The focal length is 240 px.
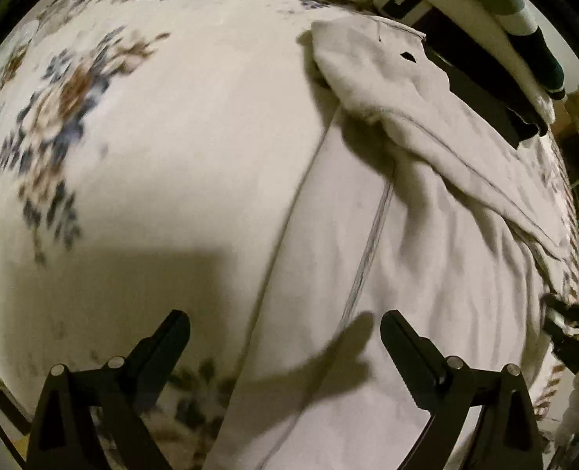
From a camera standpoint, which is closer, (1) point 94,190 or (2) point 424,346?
(2) point 424,346

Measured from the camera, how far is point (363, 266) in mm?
116

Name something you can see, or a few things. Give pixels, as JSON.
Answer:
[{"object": "pale grey garment", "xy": [419, 274]}]

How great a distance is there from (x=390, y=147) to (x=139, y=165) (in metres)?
0.154

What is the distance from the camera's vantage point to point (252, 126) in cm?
13.3

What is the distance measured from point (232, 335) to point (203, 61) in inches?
7.42

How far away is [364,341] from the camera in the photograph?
4.23 inches

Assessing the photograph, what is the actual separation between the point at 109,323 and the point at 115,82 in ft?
0.580

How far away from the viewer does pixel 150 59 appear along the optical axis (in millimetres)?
129

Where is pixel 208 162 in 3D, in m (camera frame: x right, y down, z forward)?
(-0.045, -0.041, 0.124)

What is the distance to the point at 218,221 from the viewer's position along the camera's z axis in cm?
11.9

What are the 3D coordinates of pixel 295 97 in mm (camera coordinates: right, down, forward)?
(4, -94, 143)

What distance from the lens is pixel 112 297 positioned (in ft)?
0.331

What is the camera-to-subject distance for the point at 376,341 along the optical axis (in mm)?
108

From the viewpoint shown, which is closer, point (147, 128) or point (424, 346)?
point (424, 346)

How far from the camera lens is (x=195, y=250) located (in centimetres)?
11.5

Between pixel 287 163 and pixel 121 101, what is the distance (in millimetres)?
133
